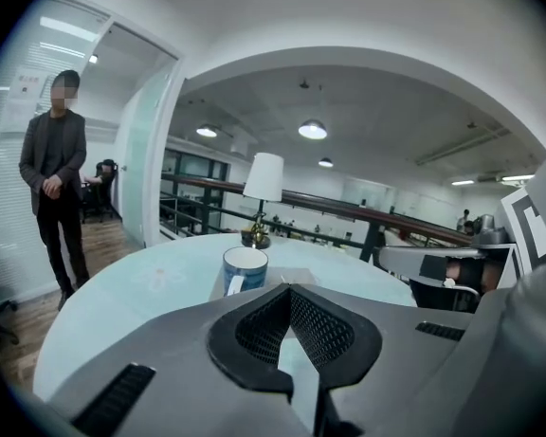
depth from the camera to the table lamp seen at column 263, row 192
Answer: 0.516 m
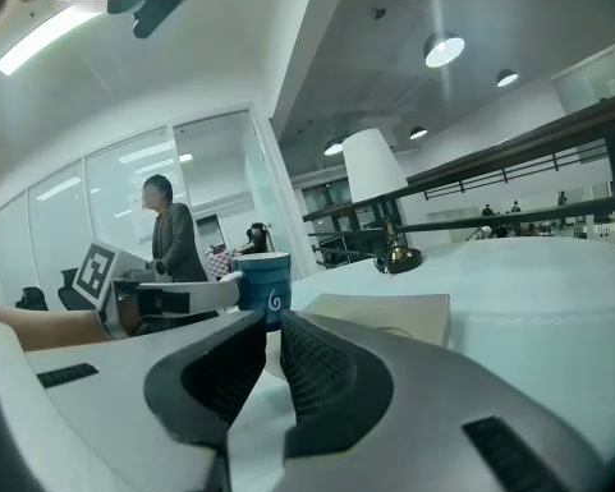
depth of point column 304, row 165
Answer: 4.352 m
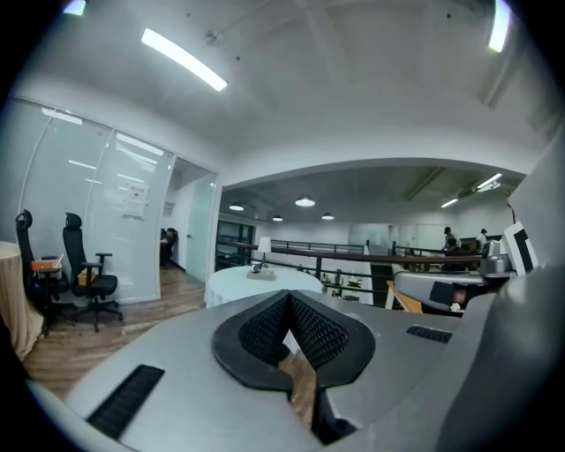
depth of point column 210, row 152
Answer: 2.188 m
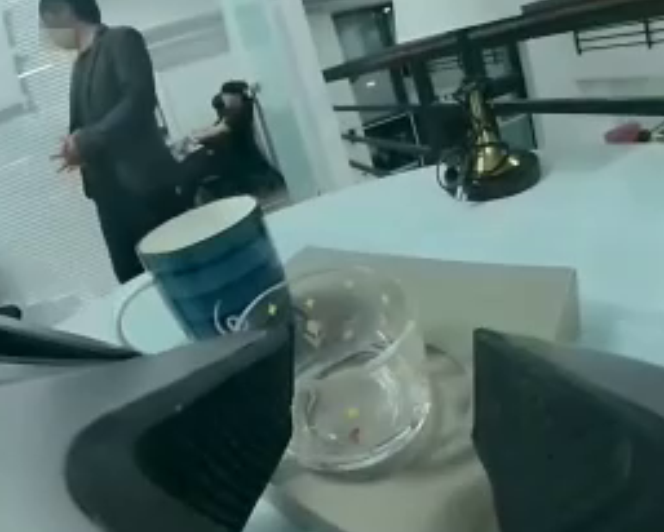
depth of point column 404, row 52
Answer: 1.131 m
